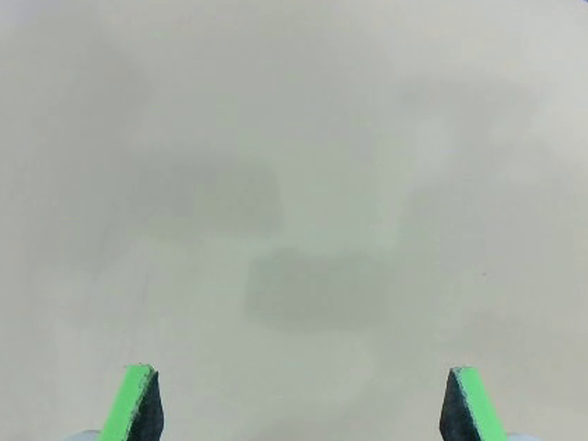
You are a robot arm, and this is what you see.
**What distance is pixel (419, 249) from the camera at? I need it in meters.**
0.261 meters.

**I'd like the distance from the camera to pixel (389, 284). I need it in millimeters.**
257 millimeters.

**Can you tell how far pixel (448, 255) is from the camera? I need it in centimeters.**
26.1 centimeters.

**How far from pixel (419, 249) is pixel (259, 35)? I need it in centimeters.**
14.6 centimeters.

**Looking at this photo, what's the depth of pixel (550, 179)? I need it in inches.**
10.7 inches.

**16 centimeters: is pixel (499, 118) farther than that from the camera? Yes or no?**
Yes.

